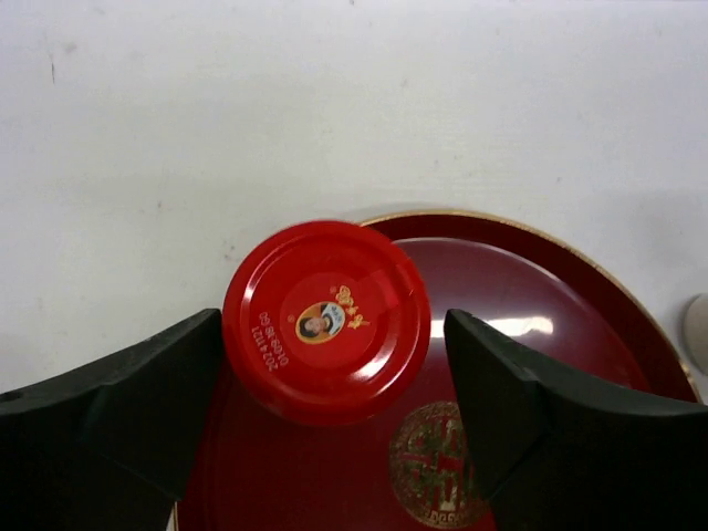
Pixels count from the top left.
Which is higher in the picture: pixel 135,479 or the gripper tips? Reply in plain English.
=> The gripper tips are higher in the picture.
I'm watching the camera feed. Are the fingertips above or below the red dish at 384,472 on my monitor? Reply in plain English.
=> In the camera image, the fingertips are above the red dish at 384,472.
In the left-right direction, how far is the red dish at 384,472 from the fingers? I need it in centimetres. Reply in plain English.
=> Taken left-right from the claw, the red dish at 384,472 is located 2.7 cm to the right.
